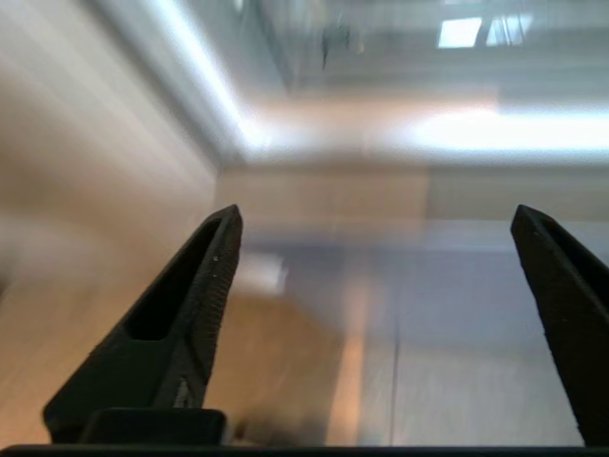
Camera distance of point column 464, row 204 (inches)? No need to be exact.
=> 12 in.
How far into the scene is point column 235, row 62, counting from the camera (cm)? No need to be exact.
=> 26 cm.
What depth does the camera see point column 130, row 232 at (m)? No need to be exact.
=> 0.53 m.
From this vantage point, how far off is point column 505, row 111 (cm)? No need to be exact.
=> 26 cm.
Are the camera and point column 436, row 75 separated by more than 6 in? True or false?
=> True.
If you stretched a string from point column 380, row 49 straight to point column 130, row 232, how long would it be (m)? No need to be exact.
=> 0.40 m.
